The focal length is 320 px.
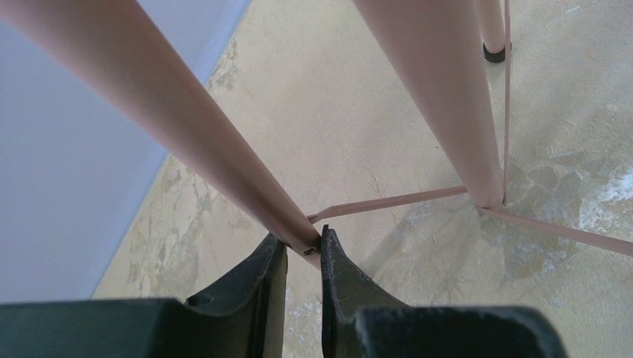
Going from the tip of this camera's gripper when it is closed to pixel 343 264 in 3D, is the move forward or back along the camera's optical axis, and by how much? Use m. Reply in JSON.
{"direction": "back", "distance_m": 0.050}

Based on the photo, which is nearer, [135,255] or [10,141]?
[10,141]

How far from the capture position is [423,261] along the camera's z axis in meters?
0.254

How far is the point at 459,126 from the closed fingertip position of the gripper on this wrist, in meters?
0.082

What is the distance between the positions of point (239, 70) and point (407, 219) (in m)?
0.303

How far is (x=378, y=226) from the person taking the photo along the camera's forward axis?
28.0 cm

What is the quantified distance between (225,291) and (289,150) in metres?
0.280

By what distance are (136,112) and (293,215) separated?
0.206ft

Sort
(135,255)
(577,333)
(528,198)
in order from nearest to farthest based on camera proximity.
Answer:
1. (577,333)
2. (528,198)
3. (135,255)

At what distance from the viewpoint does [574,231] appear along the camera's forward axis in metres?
0.210

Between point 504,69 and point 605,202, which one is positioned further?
point 504,69

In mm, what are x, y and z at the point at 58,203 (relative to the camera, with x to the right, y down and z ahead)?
(-356, 30, 429)

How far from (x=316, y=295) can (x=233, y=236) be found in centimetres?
12.6

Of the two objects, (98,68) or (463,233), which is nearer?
(98,68)

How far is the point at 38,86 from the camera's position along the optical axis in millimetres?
362

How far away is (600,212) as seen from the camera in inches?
8.07

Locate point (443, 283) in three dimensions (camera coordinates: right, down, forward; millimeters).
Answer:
(93, 78, 243)

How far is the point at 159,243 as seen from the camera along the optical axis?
431 mm

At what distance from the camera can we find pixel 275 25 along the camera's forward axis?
0.413 m

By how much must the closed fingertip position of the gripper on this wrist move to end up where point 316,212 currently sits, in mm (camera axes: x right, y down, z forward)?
(2, 6, 167)

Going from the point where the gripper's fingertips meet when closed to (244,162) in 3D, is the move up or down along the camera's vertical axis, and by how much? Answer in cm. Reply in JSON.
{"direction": "up", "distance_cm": 2.9}

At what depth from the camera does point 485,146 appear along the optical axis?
118mm

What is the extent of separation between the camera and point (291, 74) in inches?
14.84

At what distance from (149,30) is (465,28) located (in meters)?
0.060

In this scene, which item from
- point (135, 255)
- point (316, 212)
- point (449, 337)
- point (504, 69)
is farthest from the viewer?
point (135, 255)

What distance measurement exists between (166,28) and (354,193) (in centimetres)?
34.9

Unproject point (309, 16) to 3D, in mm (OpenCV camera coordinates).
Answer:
(-15, -199, 384)
